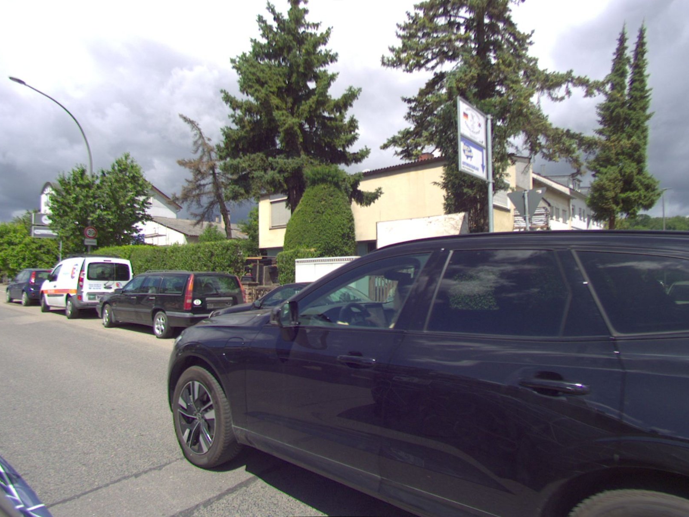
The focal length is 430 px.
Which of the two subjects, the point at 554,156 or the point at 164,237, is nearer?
the point at 554,156

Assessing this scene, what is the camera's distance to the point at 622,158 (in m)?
18.7

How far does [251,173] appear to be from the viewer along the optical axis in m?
15.1

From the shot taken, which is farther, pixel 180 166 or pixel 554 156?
pixel 180 166

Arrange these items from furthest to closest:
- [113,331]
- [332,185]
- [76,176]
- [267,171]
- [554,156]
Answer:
1. [76,176]
2. [267,171]
3. [554,156]
4. [332,185]
5. [113,331]

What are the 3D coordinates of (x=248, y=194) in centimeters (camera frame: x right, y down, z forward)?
(-336, -216, 1503)

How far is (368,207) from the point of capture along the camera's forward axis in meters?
16.7

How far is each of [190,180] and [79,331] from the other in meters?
8.59

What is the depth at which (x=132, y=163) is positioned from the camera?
78.0 feet

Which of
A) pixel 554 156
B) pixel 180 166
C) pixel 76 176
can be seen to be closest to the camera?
pixel 554 156

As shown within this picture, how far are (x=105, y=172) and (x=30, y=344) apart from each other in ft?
58.8

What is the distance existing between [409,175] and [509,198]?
432 inches

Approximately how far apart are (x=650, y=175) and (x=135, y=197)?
80.4 ft

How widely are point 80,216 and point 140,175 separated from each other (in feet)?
11.6

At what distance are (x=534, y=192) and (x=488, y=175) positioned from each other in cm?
138

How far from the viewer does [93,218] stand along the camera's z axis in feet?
69.8

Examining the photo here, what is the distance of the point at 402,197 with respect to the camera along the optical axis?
20626mm

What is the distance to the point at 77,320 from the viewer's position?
12.5 meters

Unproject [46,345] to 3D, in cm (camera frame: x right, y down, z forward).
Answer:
(-578, 164, 829)

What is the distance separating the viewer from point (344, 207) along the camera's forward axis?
1227 centimetres

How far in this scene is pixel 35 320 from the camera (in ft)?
41.4

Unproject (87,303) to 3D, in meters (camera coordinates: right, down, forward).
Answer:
(-7.47, 1.27, 12.42)

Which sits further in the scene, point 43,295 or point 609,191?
point 609,191
